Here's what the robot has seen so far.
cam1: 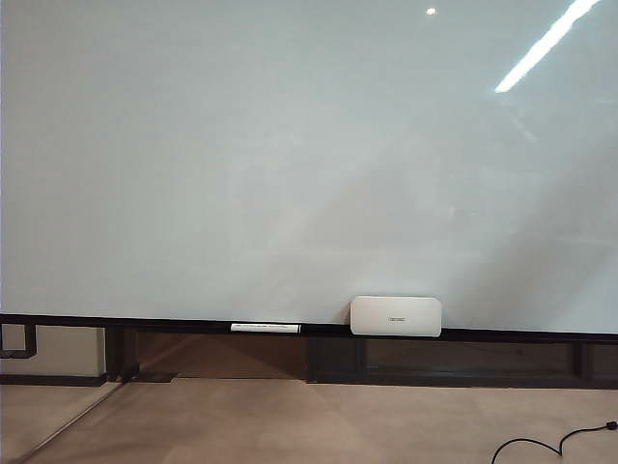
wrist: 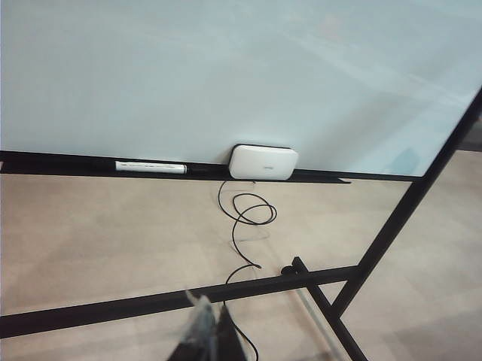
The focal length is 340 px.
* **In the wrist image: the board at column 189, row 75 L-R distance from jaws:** 77 mm to the left.
